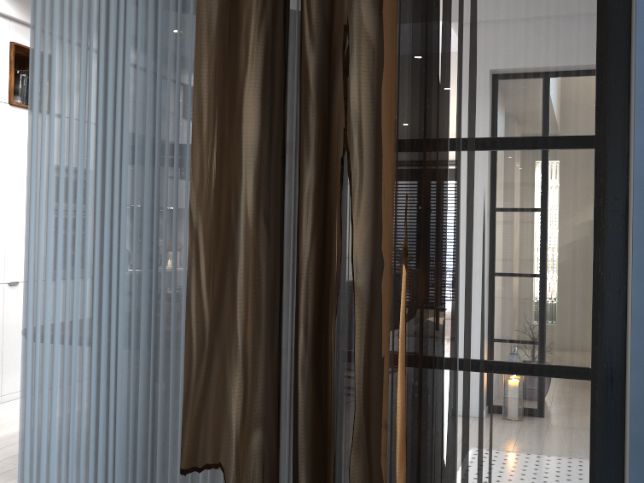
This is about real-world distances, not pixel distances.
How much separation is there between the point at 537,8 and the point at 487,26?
12 cm

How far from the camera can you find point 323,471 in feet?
5.02

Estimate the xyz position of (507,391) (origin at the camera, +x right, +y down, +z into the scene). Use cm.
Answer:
(42, 34, 173)

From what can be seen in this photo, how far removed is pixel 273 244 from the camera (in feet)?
5.10

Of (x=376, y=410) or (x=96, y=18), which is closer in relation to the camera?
(x=376, y=410)

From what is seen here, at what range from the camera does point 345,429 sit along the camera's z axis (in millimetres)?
1569

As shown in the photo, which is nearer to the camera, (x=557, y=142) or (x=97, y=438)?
(x=557, y=142)

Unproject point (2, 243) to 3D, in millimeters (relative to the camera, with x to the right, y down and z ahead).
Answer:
(-2537, 16, 6048)

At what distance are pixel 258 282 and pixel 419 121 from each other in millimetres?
464

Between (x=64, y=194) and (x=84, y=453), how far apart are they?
0.61 metres

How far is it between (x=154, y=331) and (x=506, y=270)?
811 millimetres

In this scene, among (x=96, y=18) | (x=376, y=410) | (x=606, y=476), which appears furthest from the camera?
(x=96, y=18)

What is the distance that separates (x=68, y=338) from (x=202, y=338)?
0.46 meters

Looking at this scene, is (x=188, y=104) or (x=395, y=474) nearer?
(x=395, y=474)

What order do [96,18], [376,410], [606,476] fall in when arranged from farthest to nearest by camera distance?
[96,18]
[606,476]
[376,410]

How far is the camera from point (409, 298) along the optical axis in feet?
4.99

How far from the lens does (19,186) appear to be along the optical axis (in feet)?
20.4

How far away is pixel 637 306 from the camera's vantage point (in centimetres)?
174

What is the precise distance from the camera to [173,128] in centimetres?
172

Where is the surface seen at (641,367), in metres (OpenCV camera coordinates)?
(0.74, 0.29, 1.74)

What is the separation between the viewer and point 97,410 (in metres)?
1.79

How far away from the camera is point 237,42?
153 centimetres

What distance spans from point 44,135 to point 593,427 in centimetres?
144
